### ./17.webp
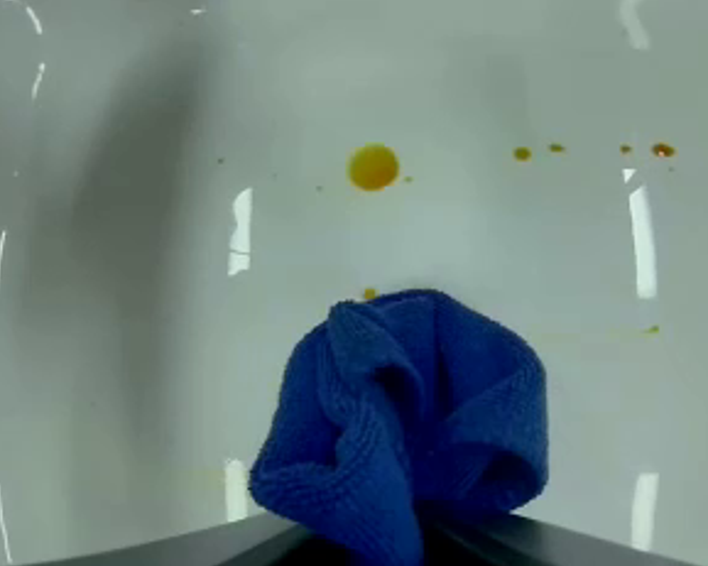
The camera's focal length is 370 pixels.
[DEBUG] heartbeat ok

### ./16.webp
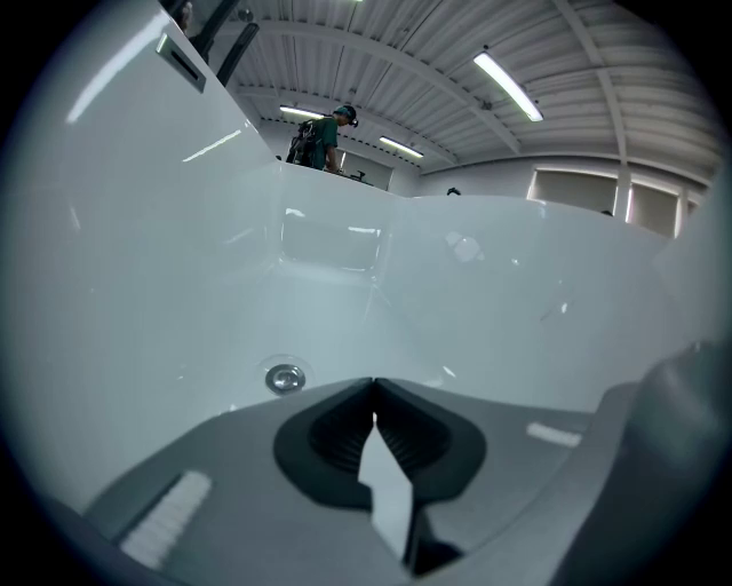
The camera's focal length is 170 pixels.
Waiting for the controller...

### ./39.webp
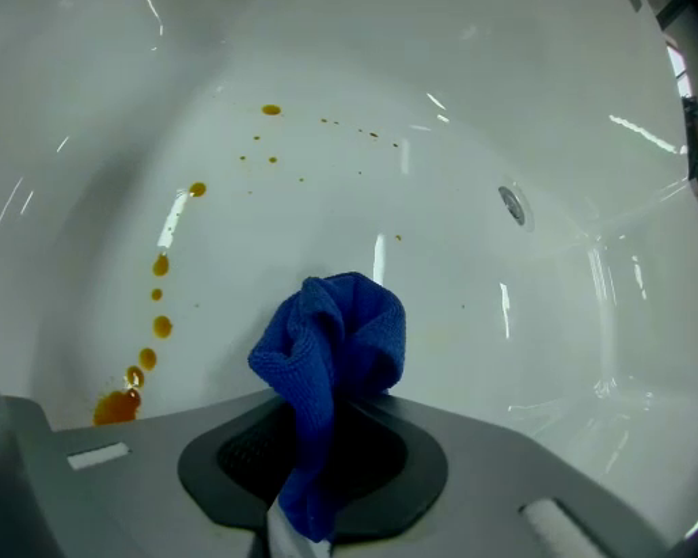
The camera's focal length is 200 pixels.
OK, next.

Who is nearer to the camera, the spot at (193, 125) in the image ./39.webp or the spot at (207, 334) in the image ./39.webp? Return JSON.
{"estimate": "spot at (207, 334) in the image ./39.webp"}
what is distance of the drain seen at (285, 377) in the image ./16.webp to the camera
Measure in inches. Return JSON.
{"estimate_in": 10.2}
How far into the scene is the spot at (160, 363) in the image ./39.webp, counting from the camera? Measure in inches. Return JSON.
{"estimate_in": 3.3}
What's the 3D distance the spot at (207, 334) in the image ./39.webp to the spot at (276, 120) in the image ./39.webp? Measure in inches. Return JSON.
{"estimate_in": 7.3}
